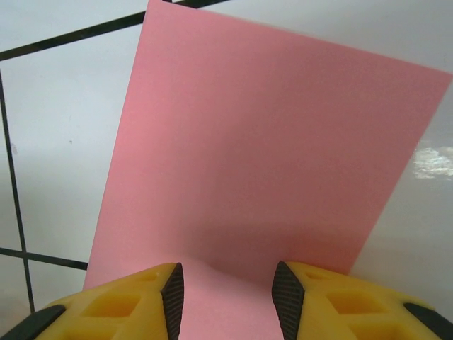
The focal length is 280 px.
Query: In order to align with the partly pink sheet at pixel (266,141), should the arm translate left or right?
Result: Right.
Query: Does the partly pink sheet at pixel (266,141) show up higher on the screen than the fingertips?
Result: Yes.
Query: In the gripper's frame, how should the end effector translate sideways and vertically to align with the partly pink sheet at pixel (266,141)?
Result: Right by 0.011 meters, then up by 0.042 meters.
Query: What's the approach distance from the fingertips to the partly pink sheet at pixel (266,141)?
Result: 0.015 meters.
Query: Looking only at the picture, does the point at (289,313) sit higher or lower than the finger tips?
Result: Lower.
